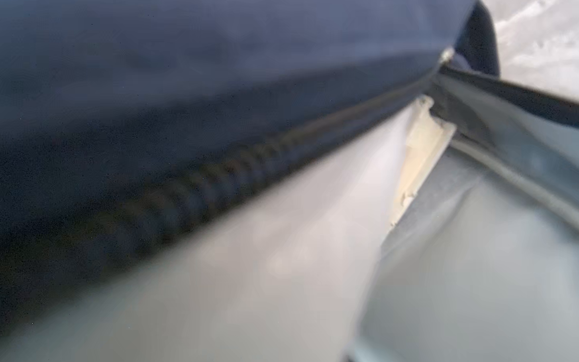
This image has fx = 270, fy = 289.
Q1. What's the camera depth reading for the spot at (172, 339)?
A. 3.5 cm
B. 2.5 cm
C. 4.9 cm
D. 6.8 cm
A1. C. 4.9 cm

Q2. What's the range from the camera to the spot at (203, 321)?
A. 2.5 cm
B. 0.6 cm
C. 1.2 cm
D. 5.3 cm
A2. D. 5.3 cm

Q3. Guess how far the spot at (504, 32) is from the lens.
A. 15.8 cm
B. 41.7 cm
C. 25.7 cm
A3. A. 15.8 cm

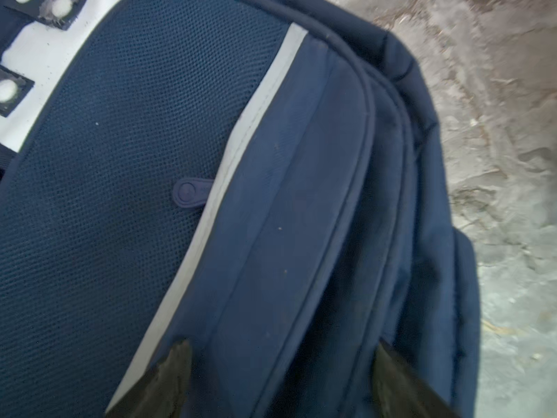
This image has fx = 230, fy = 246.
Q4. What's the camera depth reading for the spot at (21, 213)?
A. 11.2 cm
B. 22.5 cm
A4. A. 11.2 cm

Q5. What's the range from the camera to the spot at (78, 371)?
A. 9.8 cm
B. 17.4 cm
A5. A. 9.8 cm

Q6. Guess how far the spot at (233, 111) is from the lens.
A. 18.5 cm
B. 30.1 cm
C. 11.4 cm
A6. C. 11.4 cm

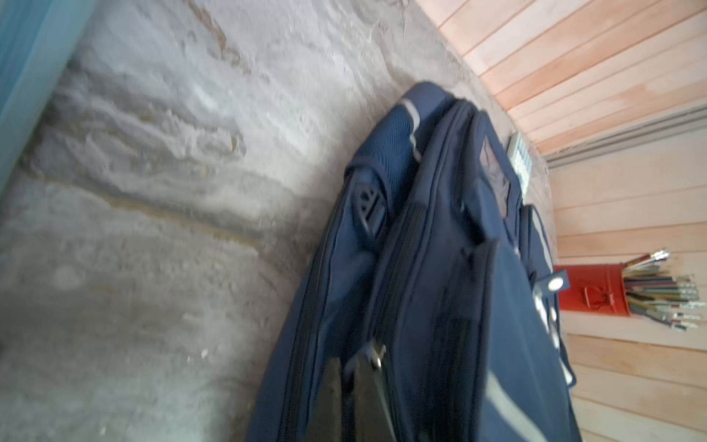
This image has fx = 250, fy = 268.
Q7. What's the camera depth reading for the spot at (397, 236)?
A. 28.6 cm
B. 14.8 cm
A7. B. 14.8 cm

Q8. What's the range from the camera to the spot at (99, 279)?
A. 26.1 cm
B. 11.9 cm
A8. B. 11.9 cm

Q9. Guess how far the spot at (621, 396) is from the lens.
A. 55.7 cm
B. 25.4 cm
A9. A. 55.7 cm

